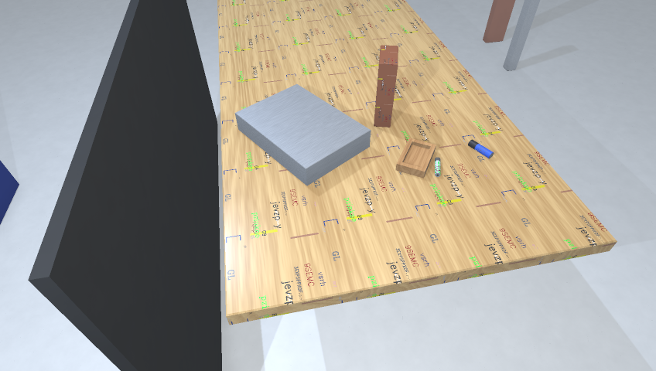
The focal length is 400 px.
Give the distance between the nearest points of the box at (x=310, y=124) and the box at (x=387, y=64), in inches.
About 2 inches.
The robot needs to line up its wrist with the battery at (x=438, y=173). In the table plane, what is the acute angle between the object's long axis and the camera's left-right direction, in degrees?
About 80°.
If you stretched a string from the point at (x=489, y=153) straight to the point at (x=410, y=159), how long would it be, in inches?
About 6 inches.
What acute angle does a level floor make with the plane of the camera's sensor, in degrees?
About 45°.
